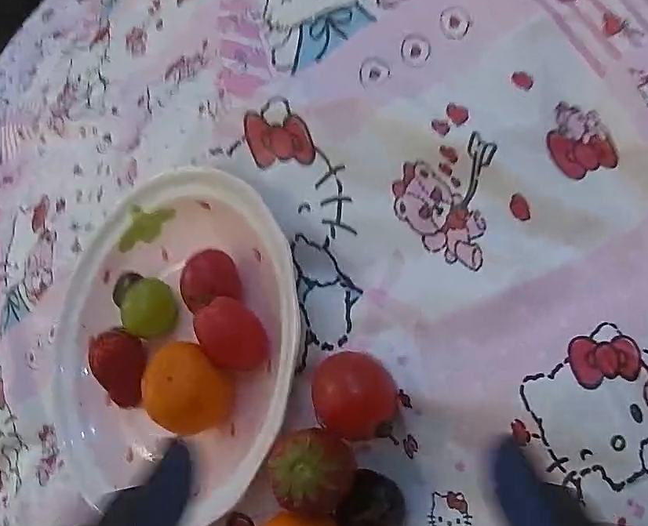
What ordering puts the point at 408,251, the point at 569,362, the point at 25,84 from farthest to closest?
the point at 25,84, the point at 408,251, the point at 569,362

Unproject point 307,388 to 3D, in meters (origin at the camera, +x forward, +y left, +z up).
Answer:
(0.197, 0.007, -0.052)

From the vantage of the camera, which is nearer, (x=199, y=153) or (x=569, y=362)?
(x=569, y=362)

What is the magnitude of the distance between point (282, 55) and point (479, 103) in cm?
12.5

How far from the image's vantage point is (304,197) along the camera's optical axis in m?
0.23

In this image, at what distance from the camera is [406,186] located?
0.644 feet

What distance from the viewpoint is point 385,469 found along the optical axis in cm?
16.9

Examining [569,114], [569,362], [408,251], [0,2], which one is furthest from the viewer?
[0,2]

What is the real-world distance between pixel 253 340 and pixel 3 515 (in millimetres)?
288

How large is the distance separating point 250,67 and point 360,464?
21.8 centimetres

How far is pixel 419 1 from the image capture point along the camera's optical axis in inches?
8.26

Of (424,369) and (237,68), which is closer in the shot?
(424,369)

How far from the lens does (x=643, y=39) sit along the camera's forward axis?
142 millimetres

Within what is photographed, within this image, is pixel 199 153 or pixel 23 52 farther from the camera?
pixel 23 52

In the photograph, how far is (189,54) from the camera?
323mm

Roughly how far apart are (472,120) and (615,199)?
0.209 feet

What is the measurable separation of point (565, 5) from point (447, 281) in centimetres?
12.9

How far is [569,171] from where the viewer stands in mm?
156

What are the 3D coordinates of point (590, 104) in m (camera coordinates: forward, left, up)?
(0.153, -0.097, 0.062)

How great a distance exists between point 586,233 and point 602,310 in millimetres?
29

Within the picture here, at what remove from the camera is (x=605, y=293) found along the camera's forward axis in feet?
0.45

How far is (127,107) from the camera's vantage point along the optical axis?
0.35 metres

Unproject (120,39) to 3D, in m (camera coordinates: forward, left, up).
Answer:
(0.407, 0.198, 0.222)
